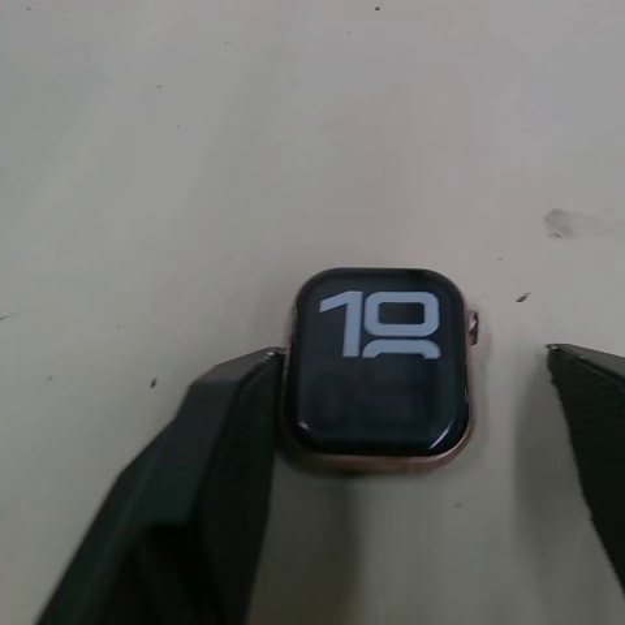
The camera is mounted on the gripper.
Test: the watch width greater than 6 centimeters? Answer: No.
